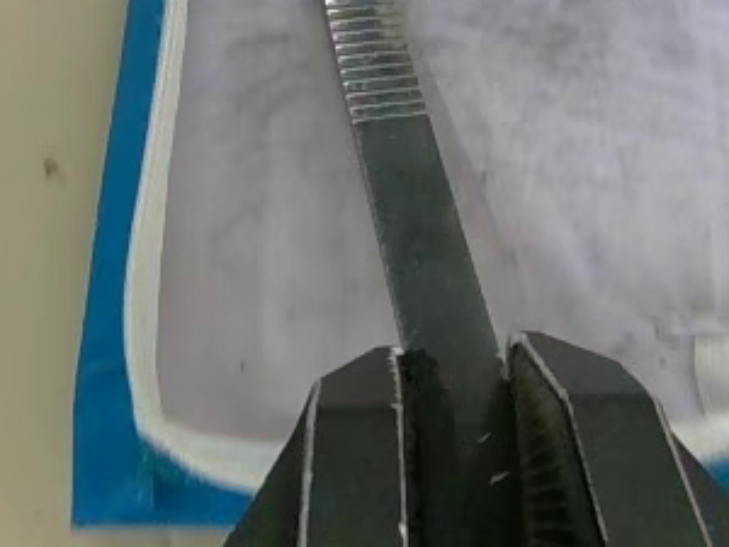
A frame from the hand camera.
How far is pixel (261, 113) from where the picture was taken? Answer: around 13.4 centimetres
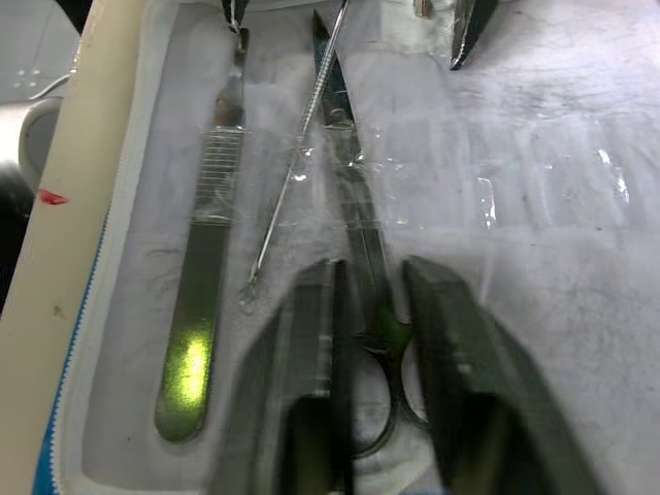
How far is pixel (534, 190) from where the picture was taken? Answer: around 11.1 centimetres
